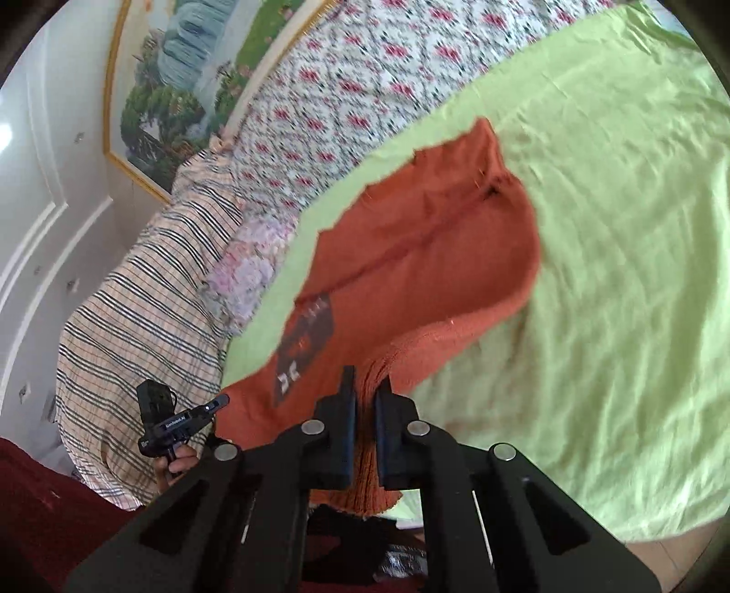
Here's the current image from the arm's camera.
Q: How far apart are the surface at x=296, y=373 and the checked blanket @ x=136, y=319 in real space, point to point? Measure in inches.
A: 23.2 in.
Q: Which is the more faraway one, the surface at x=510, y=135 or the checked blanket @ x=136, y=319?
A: The checked blanket @ x=136, y=319.
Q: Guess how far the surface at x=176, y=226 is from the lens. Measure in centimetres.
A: 75.9 cm.
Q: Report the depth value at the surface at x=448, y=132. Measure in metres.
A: 0.445 m.
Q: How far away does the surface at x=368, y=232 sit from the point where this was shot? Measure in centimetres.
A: 46.1 cm.
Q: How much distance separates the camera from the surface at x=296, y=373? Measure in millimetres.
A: 409 mm.
